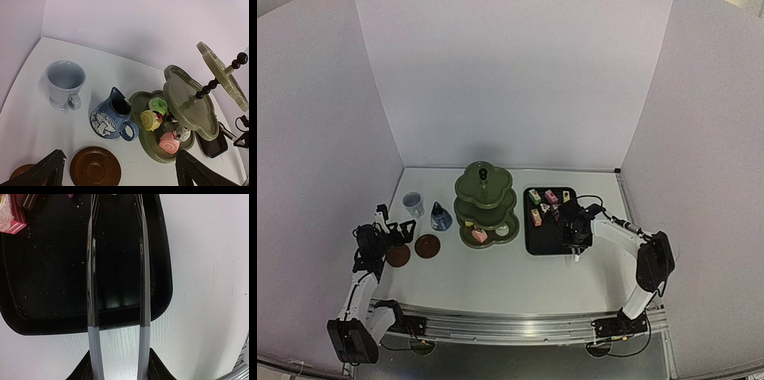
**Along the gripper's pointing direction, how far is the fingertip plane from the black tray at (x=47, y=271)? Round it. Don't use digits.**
nine centimetres

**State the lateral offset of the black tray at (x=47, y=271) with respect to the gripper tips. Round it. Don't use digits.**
left: ten centimetres

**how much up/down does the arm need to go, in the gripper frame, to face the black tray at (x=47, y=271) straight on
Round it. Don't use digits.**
up: four centimetres

